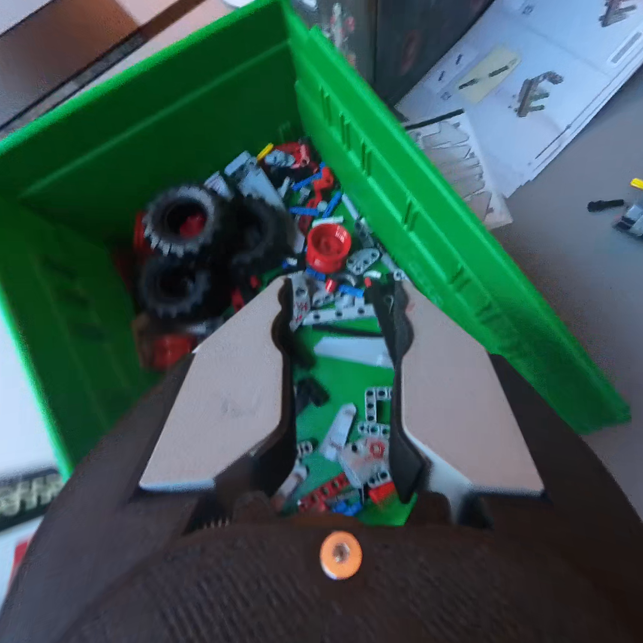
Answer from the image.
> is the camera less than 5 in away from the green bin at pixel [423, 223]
No.
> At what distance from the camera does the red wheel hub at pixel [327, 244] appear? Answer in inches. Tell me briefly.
Roughly 9.8 in.
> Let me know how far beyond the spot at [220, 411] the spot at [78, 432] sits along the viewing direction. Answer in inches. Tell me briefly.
Looks like 3.5 in.
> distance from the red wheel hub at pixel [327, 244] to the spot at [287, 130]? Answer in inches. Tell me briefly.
It comes to 4.0 in.
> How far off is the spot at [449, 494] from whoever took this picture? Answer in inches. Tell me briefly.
The depth is 2.5 in.
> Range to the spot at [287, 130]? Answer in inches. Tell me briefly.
Looks like 10.7 in.
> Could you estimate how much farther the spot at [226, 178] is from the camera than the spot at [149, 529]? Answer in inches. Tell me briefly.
Approximately 8.4 in.
